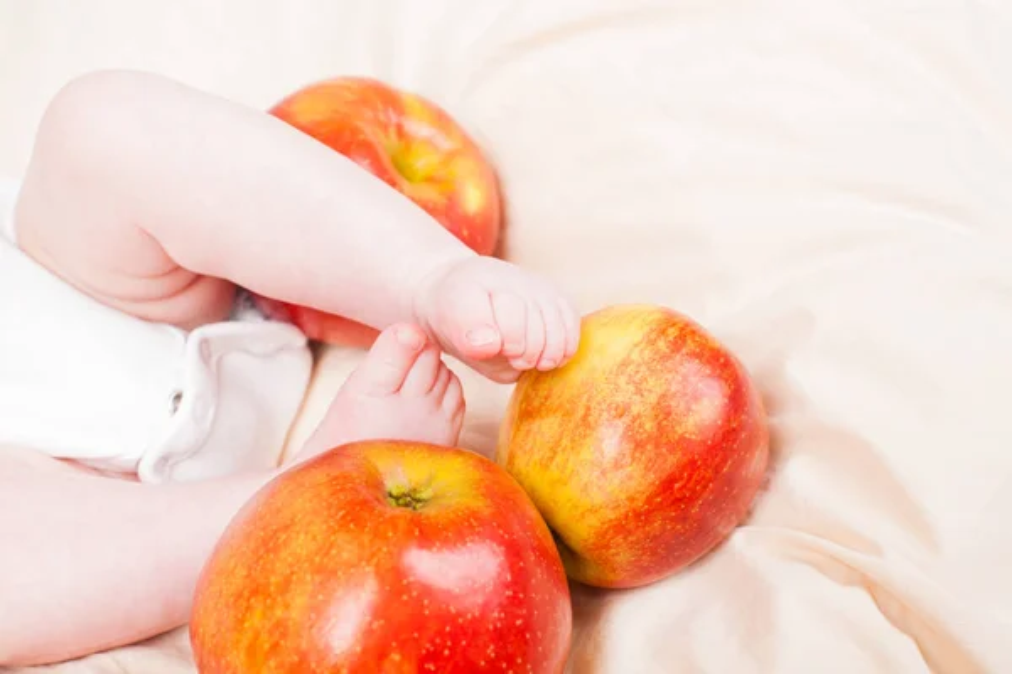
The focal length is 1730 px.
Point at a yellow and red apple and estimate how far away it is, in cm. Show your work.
Location: (638, 447)
Endpoints: (601, 585), (672, 312)
Size in the image = sqrt((672 - 601)**2 + (585 - 312)**2) = 282 px
Physical size ~ 7.6 cm
Distance from the camera = focal length * physical size / size in the image = 1730 * 7.6 / 282 = 46.6 cm
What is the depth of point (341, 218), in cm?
51.9
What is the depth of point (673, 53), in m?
0.570
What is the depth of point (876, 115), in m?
0.531
